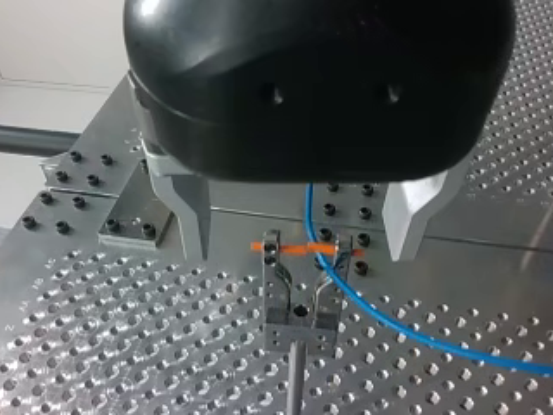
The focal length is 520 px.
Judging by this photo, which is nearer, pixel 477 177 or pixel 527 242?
pixel 527 242

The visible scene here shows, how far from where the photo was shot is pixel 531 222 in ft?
1.428

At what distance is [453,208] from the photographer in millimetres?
446

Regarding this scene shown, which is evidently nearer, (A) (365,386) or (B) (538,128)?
(A) (365,386)

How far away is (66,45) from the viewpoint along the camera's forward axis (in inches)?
69.12

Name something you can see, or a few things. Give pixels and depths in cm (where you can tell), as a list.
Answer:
- clip (301, 303)
- thin post (294, 384): 25.7 cm

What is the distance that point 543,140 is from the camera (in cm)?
51.6

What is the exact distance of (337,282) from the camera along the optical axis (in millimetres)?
200

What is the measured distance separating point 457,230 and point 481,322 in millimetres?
88

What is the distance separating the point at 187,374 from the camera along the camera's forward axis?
332 millimetres

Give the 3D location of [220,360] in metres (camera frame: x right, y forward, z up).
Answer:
(-0.037, 0.339, -0.100)

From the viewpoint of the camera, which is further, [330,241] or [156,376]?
[330,241]

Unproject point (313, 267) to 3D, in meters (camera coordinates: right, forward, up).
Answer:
(0.028, 0.398, -0.045)

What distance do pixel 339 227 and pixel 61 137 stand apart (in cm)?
33.0

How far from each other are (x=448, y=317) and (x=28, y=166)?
157.0 cm

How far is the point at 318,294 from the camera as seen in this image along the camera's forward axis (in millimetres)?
208

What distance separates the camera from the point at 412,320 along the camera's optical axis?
363 mm

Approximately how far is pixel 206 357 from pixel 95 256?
13.0 cm
